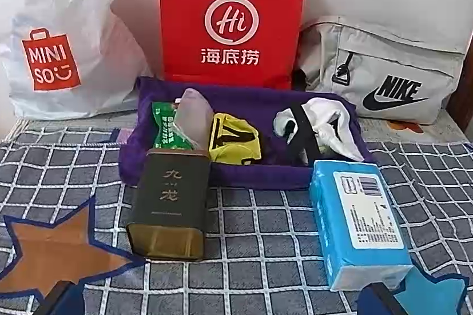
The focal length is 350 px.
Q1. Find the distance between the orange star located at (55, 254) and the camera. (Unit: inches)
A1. Roughly 14.6 inches from the viewpoint.

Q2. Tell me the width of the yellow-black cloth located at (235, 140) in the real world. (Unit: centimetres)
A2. Looks like 7.3 centimetres.

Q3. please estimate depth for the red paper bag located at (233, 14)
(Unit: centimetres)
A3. Close to 50.4 centimetres.

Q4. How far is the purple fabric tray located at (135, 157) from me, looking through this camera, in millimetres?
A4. Around 433 millimetres.

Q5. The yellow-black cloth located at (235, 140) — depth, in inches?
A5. I'd say 19.8 inches.

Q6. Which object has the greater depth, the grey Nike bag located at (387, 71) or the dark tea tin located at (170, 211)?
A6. The farther one is the grey Nike bag.

